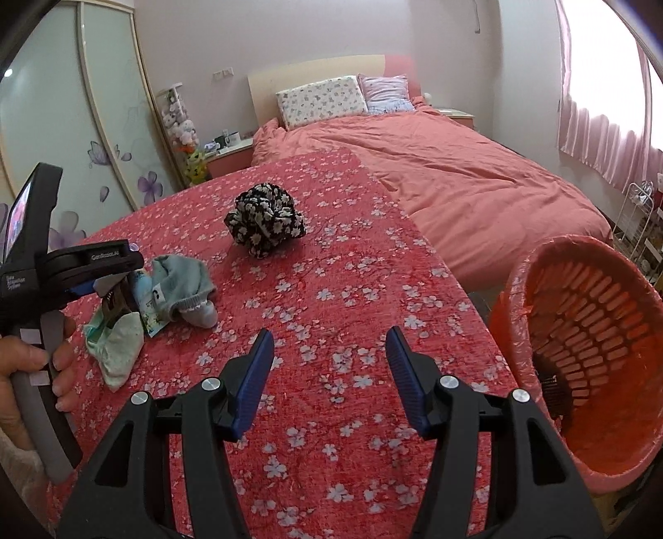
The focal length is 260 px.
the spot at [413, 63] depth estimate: 1613 millimetres.
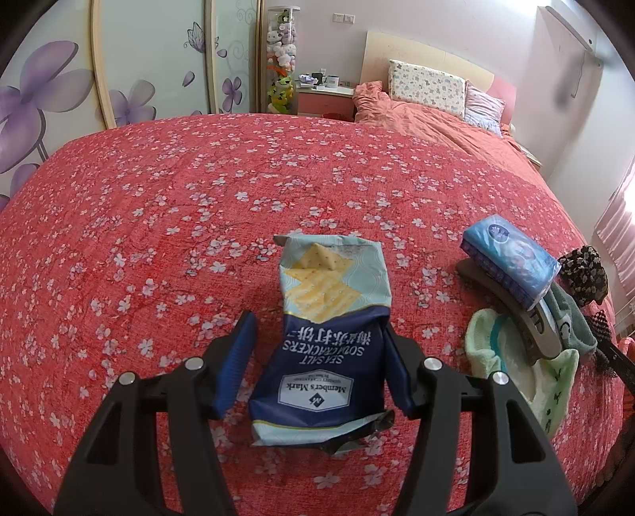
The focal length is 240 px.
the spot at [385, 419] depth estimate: 75 millimetres.
